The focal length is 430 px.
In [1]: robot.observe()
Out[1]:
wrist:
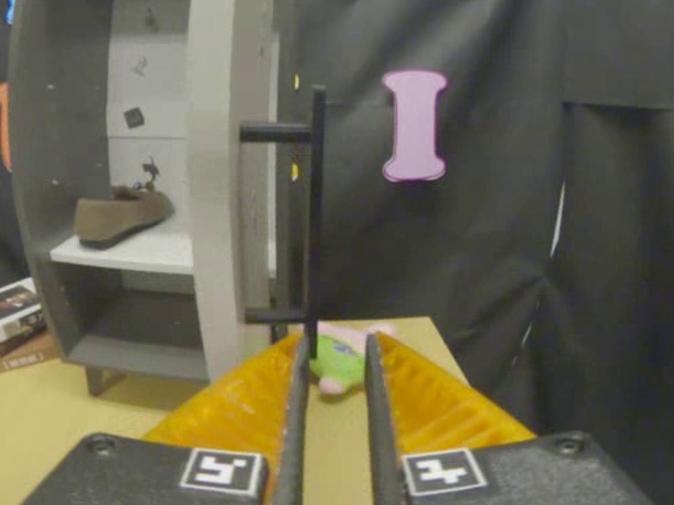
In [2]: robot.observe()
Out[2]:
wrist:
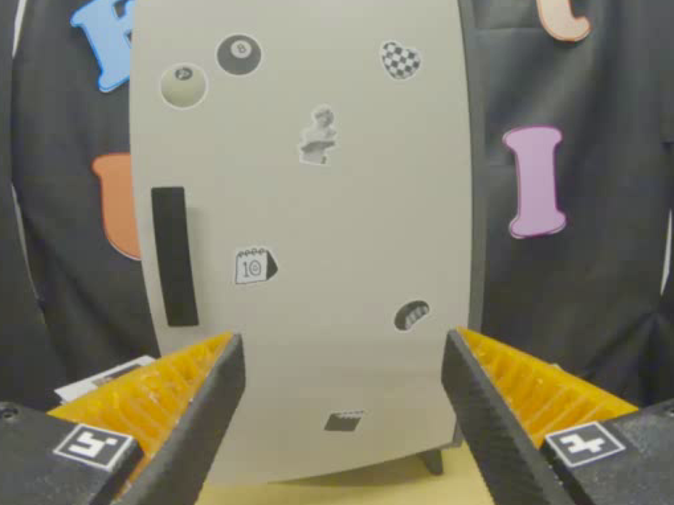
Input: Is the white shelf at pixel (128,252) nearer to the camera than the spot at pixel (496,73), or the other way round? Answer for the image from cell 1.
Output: white shelf at pixel (128,252)
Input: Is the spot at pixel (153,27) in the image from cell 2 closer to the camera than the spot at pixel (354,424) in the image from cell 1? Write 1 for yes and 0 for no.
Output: 1
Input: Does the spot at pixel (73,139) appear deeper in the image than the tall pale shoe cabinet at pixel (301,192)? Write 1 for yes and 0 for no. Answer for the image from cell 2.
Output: 1
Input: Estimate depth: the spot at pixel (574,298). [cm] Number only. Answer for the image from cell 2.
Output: 105.9
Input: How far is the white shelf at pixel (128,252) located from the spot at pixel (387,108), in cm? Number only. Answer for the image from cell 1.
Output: 72.2
